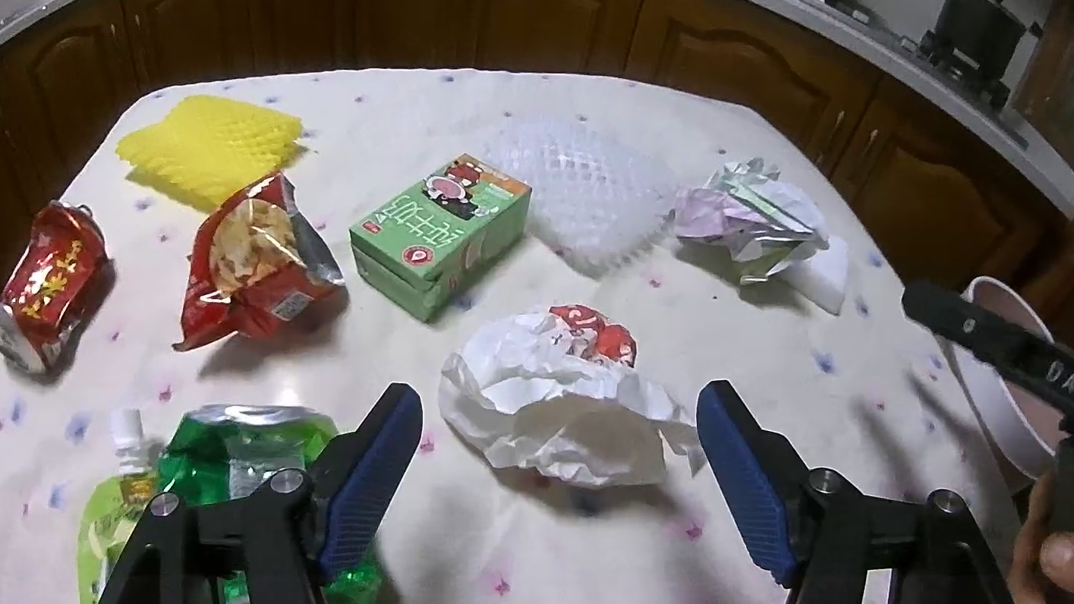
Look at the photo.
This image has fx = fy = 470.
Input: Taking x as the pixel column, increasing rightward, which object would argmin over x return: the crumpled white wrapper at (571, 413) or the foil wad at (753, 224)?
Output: the crumpled white wrapper
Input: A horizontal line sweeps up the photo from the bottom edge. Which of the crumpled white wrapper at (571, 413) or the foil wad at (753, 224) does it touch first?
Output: the crumpled white wrapper
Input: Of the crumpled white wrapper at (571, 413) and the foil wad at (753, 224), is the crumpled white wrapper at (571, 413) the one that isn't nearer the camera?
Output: no
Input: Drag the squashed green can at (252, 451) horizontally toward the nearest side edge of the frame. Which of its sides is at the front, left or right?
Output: left
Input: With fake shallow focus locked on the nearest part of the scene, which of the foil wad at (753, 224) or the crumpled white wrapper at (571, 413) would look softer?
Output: the foil wad
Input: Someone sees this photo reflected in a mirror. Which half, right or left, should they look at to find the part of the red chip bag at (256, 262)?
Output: right
